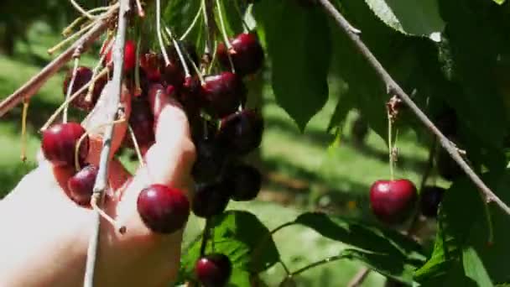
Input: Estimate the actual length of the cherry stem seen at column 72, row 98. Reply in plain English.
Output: 3.8 cm end to end.
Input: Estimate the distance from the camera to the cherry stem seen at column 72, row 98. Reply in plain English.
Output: Close to 62.3 cm.
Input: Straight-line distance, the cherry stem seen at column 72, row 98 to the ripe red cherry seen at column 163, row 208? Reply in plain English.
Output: That's roughly 6.8 cm.
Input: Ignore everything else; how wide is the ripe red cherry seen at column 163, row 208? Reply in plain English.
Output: 2.3 cm or so.
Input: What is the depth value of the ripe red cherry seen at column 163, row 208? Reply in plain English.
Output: I'd say 59.4 cm.
